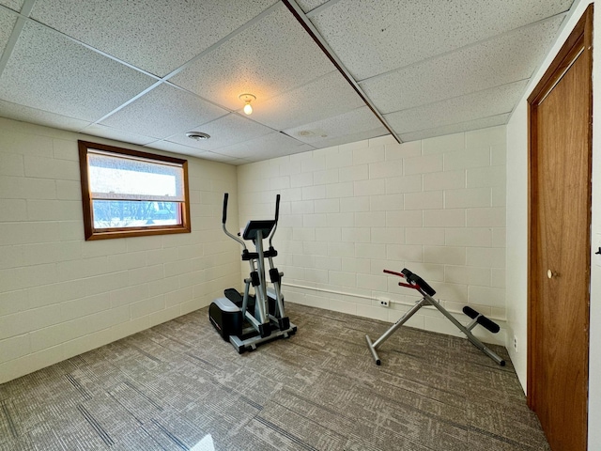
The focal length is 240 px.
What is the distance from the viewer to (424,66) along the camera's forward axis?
1346 millimetres

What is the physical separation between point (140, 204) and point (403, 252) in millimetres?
3182

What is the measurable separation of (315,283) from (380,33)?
2842mm

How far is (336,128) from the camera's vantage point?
2404mm

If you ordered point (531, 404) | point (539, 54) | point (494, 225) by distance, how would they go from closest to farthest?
point (539, 54), point (531, 404), point (494, 225)

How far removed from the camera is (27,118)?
199cm

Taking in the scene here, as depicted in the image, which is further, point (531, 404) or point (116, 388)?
point (116, 388)

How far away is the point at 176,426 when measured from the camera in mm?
1502

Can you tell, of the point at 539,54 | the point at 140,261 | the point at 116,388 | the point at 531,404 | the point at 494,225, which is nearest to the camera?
the point at 539,54

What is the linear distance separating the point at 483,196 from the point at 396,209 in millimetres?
797

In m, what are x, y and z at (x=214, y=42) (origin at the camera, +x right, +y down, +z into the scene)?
(-0.42, -0.89, 1.16)

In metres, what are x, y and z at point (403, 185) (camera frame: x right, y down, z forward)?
(1.17, -0.45, 2.68)

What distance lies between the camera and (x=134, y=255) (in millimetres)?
2781

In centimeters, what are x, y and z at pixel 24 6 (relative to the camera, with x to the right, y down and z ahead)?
(-109, -87, 93)

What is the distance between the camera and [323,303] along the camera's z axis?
3.31 metres

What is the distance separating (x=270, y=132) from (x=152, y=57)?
1335 mm

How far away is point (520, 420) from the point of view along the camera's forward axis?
146 cm

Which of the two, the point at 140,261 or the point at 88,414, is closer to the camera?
the point at 88,414

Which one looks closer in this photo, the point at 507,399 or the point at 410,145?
the point at 507,399

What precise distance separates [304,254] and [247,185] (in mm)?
1522

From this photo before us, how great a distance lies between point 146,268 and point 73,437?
1714 millimetres

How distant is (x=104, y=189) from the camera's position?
2566 millimetres

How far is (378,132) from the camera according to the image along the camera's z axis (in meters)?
2.55
